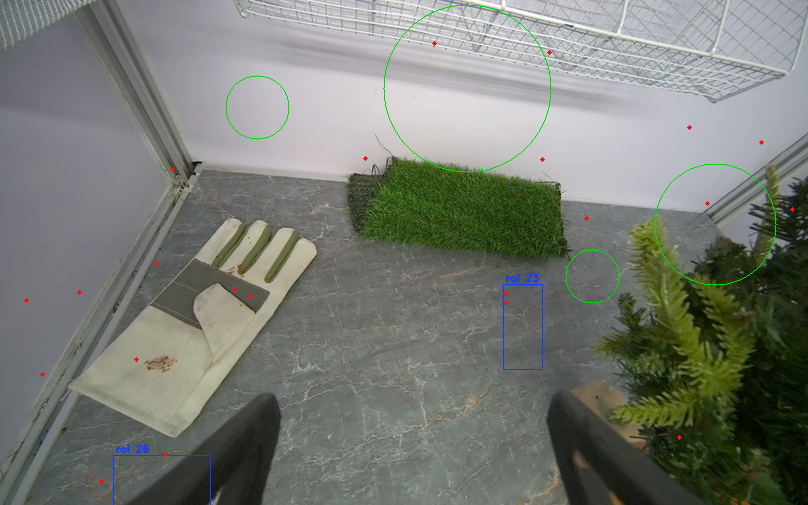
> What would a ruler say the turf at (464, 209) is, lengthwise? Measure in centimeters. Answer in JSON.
{"value_cm": 38.2}
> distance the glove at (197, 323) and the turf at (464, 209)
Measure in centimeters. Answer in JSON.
{"value_cm": 40.7}
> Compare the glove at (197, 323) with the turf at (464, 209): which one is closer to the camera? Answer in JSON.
{"value": "glove"}
